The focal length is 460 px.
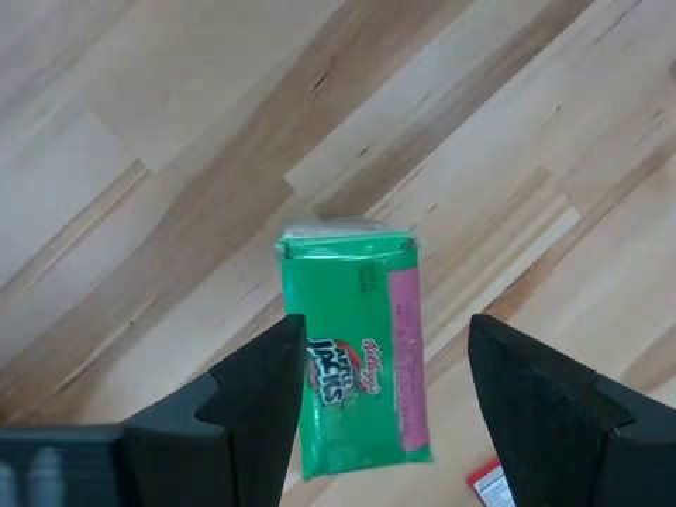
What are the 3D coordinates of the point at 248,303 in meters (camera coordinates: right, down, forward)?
(-0.048, 0.027, 0.249)

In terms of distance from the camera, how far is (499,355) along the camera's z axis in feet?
0.284

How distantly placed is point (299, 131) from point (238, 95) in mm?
36

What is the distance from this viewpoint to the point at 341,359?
5.00 inches

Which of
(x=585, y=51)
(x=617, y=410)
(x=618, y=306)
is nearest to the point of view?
(x=617, y=410)

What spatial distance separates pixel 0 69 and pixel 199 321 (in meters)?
0.155

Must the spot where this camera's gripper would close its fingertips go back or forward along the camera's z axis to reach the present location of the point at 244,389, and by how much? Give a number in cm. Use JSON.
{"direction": "back", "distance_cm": 4.0}

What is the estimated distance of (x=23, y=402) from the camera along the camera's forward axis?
24.3cm

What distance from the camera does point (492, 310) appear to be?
0.264 metres

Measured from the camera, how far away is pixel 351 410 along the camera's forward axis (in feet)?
0.423

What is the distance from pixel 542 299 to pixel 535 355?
0.671 feet

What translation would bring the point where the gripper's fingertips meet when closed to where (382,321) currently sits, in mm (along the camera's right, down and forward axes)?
(-1, -1, 17)

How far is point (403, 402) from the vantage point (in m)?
0.130

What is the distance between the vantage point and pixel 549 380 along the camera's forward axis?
0.070 metres

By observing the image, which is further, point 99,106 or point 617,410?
point 99,106

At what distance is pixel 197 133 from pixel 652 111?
0.847ft

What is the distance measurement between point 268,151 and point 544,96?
0.515 feet

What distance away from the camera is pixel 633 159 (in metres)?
0.262

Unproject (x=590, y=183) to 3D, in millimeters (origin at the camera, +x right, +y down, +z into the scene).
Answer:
(148, -41, 261)

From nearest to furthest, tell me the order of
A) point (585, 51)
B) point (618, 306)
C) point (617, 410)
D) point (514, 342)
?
1. point (617, 410)
2. point (514, 342)
3. point (585, 51)
4. point (618, 306)

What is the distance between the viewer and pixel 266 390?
71 millimetres

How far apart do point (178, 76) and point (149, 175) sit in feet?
0.170

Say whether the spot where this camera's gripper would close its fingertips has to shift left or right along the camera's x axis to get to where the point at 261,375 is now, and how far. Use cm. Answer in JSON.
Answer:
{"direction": "left", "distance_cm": 2.6}

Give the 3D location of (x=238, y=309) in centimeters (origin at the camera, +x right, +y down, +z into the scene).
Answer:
(-5.4, 3.0, 24.9)

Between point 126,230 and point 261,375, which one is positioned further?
point 126,230

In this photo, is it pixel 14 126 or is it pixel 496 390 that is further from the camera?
pixel 14 126

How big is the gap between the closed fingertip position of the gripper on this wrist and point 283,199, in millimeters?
150
